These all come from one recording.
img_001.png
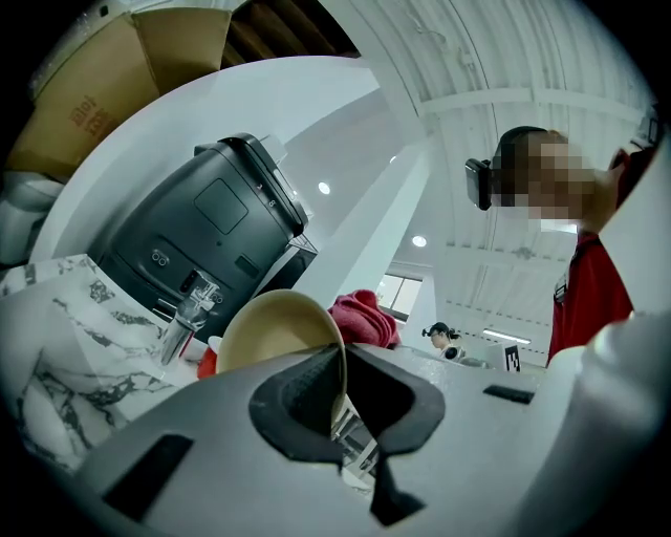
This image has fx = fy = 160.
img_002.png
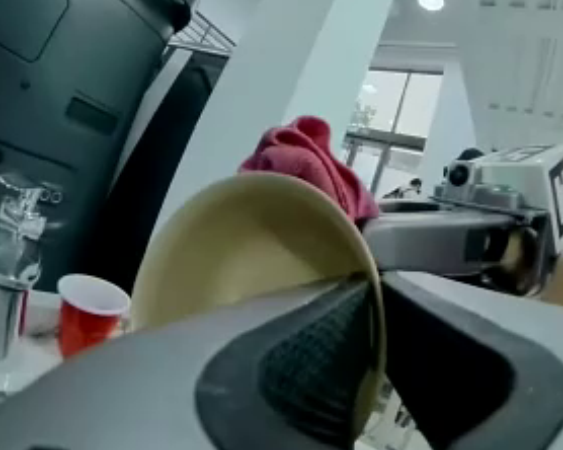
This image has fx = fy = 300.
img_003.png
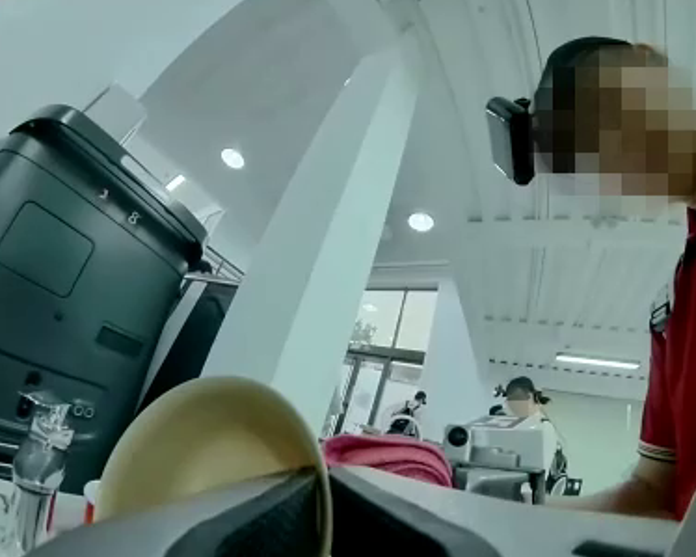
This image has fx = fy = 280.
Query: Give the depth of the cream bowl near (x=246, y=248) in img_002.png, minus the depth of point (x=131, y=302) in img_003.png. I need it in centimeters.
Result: -35.2 cm
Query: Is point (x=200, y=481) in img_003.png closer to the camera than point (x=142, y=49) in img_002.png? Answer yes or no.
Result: yes
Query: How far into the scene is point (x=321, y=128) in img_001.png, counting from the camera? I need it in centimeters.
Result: roughly 232.2 cm
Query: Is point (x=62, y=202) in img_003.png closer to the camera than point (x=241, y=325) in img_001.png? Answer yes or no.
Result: no
